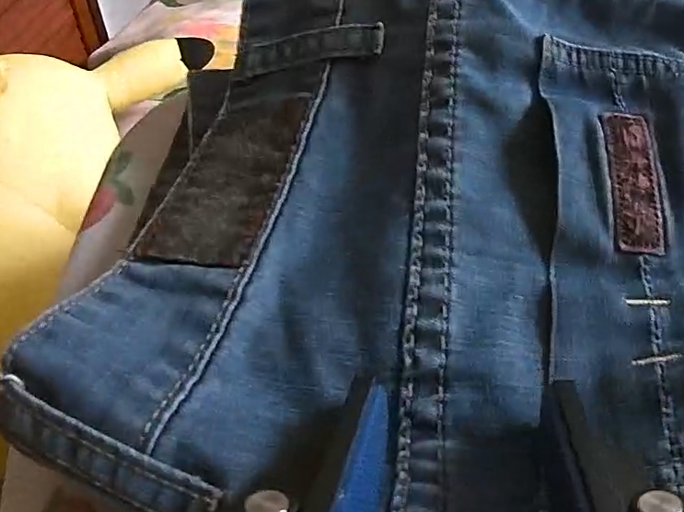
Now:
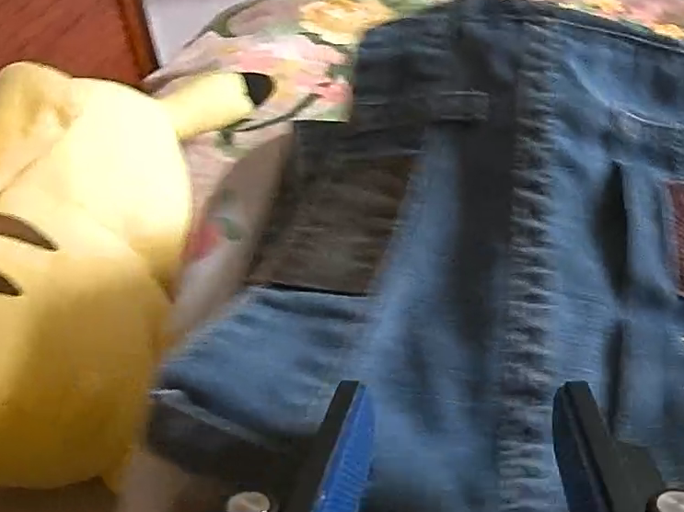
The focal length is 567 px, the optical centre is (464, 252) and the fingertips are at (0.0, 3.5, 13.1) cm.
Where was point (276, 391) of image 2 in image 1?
[129, 380]
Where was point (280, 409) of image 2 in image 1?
[130, 401]
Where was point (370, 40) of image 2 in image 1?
out of view
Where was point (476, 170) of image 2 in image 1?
[373, 113]
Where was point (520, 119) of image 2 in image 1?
[426, 53]
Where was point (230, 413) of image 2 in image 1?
[75, 404]
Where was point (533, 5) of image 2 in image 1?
out of view
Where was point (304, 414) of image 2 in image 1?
[156, 407]
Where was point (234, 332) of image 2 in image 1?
[92, 311]
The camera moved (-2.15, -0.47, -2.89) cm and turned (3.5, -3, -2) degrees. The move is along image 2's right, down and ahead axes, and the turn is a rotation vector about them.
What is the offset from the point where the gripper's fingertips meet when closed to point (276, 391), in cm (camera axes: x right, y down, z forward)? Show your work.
Same point in image 1: (129, 380)
Lens distortion: too large to triangulate
Estimated depth ≈ 14.1 cm
Right of the camera ≈ -5.0 cm
Down from the camera ≈ 3.7 cm
From the fingertips = (right, down, depth) − fingertips = (-5.0, 3.7, 14.1) − (0.0, 3.5, 13.1) = (-5.0, 0.2, 1.0) cm
Between the fingers? maybe
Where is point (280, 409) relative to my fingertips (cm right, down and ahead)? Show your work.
Same point in image 1: (130, 401)
Lens distortion: too large to triangulate
Estimated depth ≈ 13.6 cm
Right of the camera ≈ -4.7 cm
Down from the camera ≈ 4.0 cm
From the fingertips = (right, down, depth) − fingertips = (-4.7, 4.0, 13.6) − (0.0, 3.5, 13.1) = (-4.7, 0.5, 0.5) cm
Between the fingers? maybe
